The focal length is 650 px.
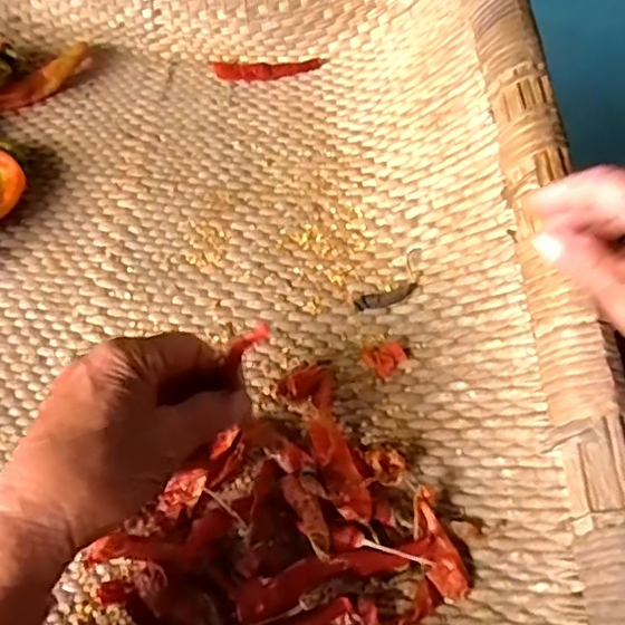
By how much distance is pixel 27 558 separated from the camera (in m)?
0.220

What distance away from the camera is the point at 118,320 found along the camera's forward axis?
1.387 feet

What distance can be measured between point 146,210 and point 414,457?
0.860 feet

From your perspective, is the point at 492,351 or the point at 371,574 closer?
the point at 371,574

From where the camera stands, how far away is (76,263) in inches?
17.53

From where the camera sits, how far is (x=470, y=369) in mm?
403

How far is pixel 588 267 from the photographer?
11.97 inches

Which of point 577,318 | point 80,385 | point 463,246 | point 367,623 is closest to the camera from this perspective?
point 80,385

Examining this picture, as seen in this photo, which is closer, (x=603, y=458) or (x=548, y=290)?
(x=603, y=458)

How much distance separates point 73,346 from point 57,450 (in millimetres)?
184

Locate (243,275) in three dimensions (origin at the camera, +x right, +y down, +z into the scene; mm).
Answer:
(-48, -26, 456)

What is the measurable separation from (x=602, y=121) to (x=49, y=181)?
5.731 ft

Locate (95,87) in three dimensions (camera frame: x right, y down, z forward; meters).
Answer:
(-0.190, -0.197, 0.565)

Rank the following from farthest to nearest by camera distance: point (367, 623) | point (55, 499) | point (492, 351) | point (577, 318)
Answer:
point (492, 351), point (577, 318), point (367, 623), point (55, 499)

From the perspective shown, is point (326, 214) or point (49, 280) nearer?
point (49, 280)

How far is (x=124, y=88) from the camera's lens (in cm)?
56.9

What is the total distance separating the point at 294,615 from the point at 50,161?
1.238ft

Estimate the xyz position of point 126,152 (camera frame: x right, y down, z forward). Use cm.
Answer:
(-14.9, -12.8, 51.8)

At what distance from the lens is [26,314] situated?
42.1 centimetres

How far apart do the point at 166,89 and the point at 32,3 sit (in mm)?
135

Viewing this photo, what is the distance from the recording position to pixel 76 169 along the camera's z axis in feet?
1.642

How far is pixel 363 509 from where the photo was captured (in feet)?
1.160
